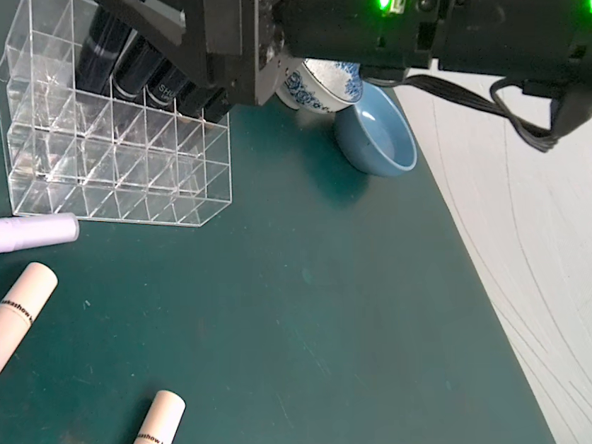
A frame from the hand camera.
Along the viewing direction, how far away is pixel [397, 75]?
approximately 19.6 centimeters

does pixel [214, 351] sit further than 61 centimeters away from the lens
no

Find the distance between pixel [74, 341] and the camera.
approximately 24.0 centimeters

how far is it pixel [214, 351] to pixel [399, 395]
approximately 21.3 centimeters

